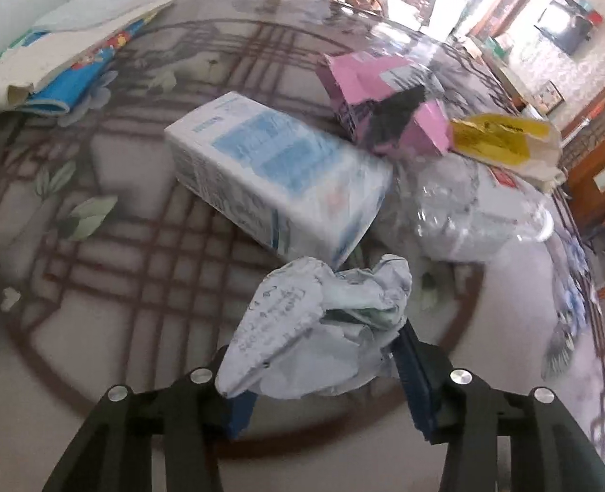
Looking at this photo, what's the depth of the surface at 244,435 (millimeters)? Leave out the unit.

113

Looking at this photo, what's the depth of the surface at 448,43 (millimeters)? Leave out the unit.

495

Looking at this photo, what's the depth of the surface at 103,318 (millimeters)? Leave out the unit.

120

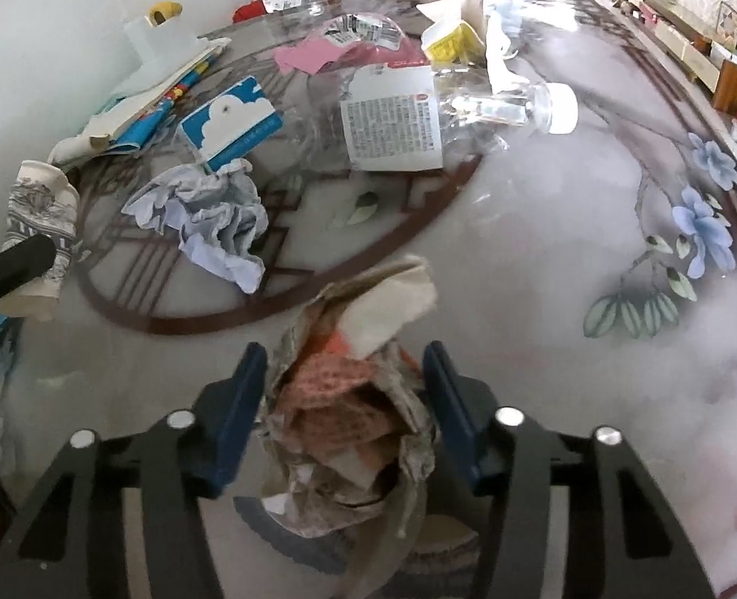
Looking at this photo, what's the depth of the surface at 296,14 (millimeters)? Leave out the unit.

475

Looking at this photo, what's the depth of the surface at 486,291 (millimeters)? Leave out the unit.

159

Looking at this photo, what's the depth of the surface at 594,110 (millimeters)? Leave out the unit.

205

